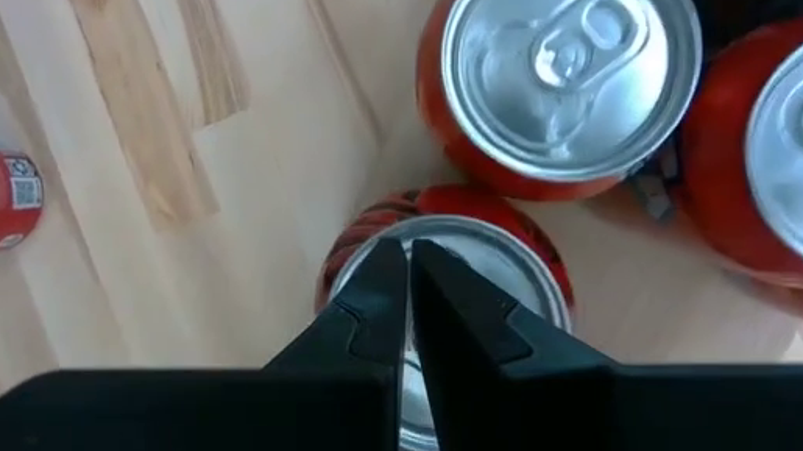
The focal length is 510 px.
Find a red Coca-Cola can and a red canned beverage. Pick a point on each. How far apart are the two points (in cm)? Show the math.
Red Coca-Cola can: at (753, 189), depth ≈ 10.5 cm
Red canned beverage: at (515, 253), depth ≈ 17.5 cm
Gap in the image plane ≈ 3.8 cm
Depth gap = 17.5 − 10.5 = 7.0 cm
Distance = √(gap in the image plane² + depth gap²) = √(3.8² + 7.0²) = 8.0 cm
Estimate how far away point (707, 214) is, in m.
0.117
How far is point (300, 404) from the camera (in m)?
0.034
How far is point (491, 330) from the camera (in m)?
0.066
